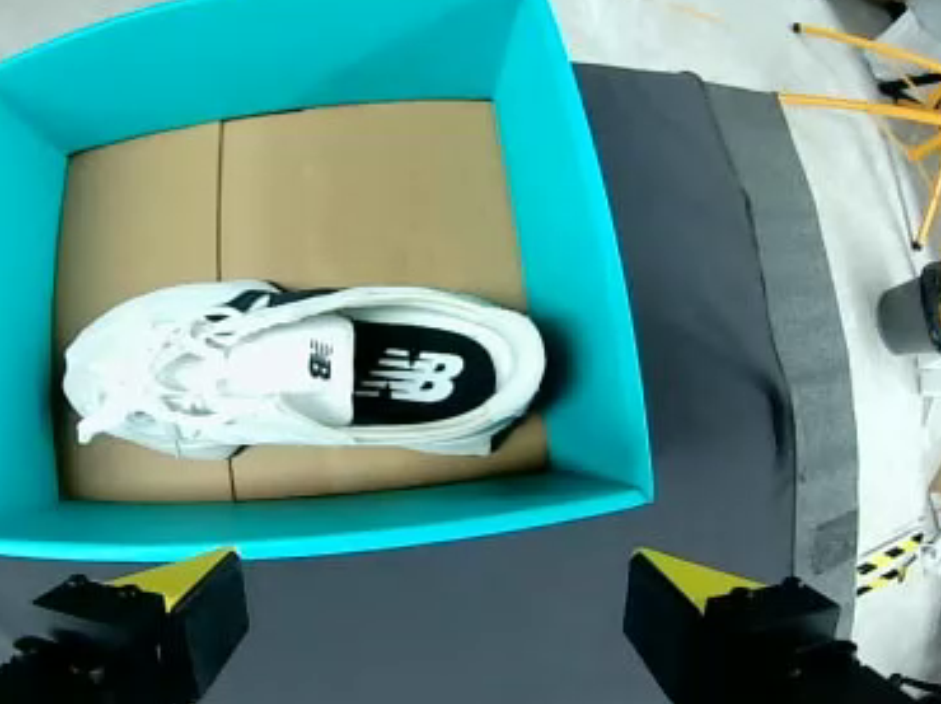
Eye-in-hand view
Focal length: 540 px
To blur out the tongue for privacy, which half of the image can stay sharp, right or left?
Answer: right
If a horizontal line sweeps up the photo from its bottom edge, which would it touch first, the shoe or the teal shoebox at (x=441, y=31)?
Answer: the shoe
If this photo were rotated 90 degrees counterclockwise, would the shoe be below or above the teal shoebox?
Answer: below
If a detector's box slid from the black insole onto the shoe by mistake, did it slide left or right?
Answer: left
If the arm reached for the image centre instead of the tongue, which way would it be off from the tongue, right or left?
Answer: right
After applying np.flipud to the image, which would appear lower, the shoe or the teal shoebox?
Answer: the teal shoebox
